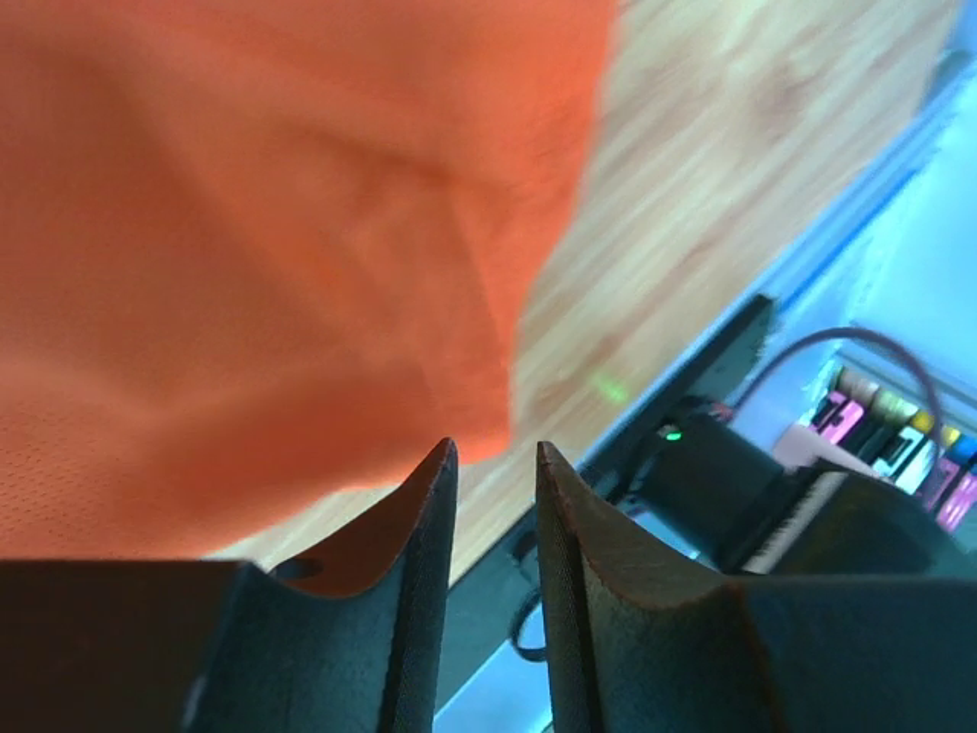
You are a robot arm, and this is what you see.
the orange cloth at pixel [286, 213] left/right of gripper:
left
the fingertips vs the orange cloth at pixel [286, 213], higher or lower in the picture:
lower
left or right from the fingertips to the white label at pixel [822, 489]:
right
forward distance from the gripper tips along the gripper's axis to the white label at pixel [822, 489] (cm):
4.7
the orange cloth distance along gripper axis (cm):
0.9
